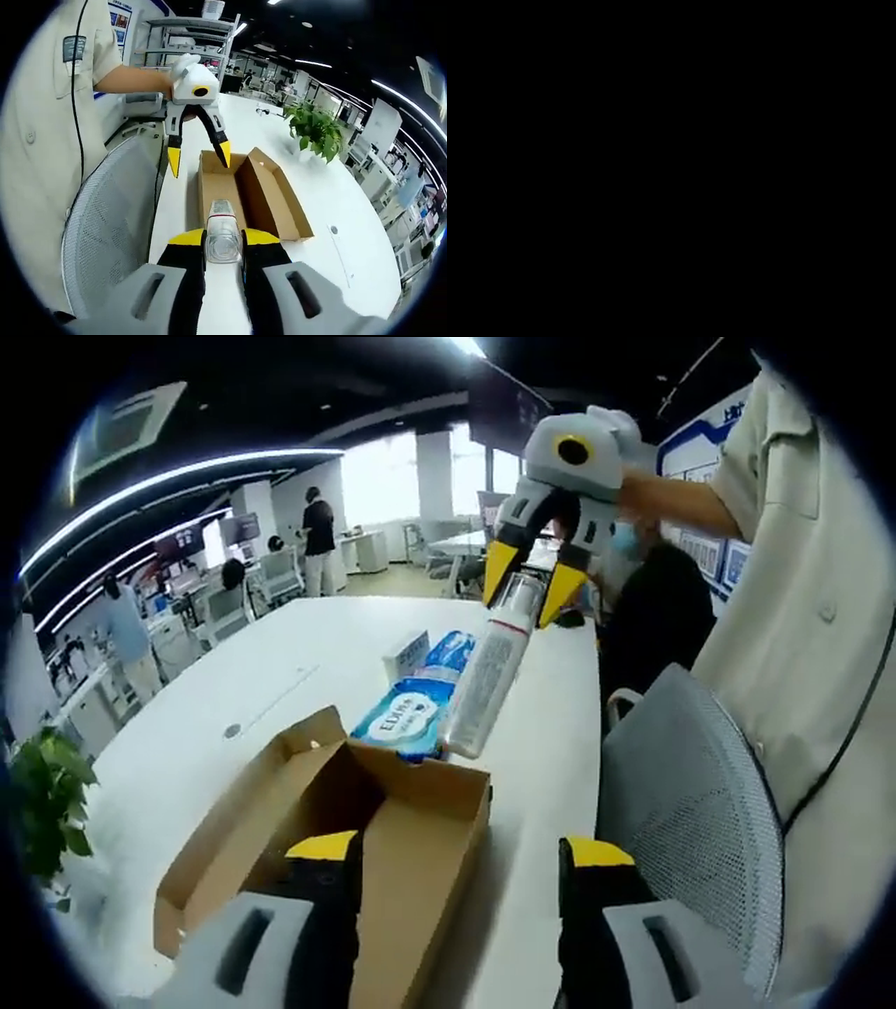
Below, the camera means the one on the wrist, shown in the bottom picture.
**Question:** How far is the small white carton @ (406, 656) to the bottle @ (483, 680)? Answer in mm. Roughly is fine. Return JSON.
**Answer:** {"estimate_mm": 363}

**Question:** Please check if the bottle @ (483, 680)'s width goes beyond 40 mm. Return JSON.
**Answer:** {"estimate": false}

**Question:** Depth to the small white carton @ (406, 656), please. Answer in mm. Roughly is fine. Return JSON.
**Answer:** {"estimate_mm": 507}

